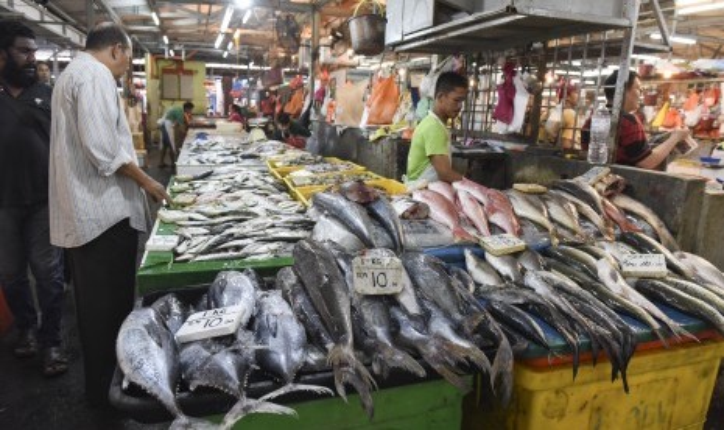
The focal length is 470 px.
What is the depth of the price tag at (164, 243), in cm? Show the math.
Opposite edges: (145, 242), (178, 242)
Real size: about 20.3 cm
Size in pixels = 178 - 145 = 33 px
Depth = focal length * real size / size in pixels = 470 * 20.3 / 33 = 289.1 cm
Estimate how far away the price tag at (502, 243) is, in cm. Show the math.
Opposite edges: (481, 246), (525, 242)
Real size: about 26.8 cm
Size in pixels = sqrt((525 - 481)^2 + (246 - 242)^2) = 44 px
Depth = focal length * real size / size in pixels = 470 * 26.8 / 44 = 286.3 cm
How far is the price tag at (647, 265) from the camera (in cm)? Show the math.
Opposite edges: (620, 265), (666, 265)
Real size: about 27.1 cm
Size in pixels = 666 - 620 = 46 px
Depth = focal length * real size / size in pixels = 470 * 27.1 / 46 = 276.9 cm
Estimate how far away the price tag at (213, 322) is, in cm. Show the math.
Opposite edges: (177, 330), (243, 318)
Real size: about 27.1 cm
Size in pixels = sqrt((243 - 177)^2 + (330 - 318)^2) = 67 px
Depth = focal length * real size / size in pixels = 470 * 27.1 / 67 = 190.1 cm
